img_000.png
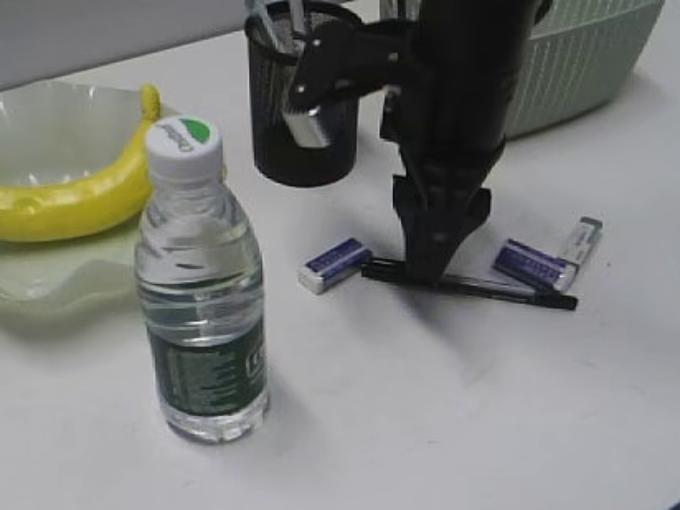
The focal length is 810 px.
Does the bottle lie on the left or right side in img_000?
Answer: left
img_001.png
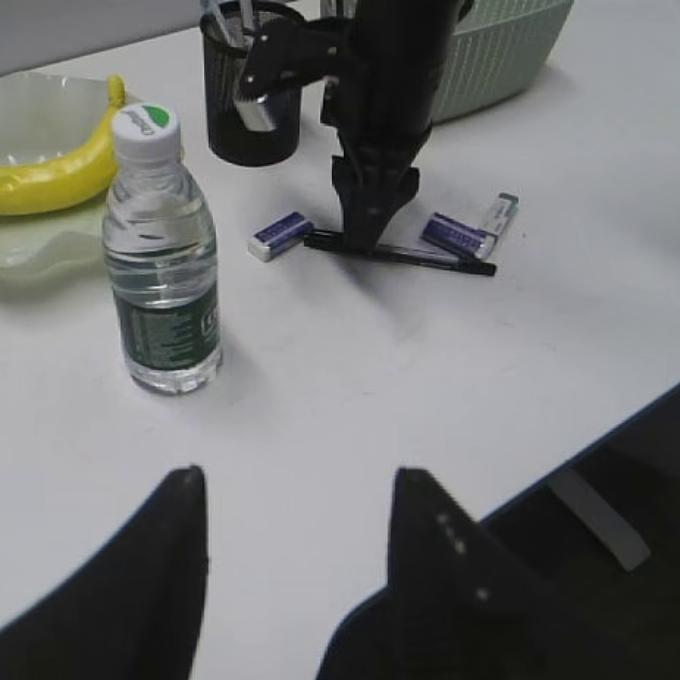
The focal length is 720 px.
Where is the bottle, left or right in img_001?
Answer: left
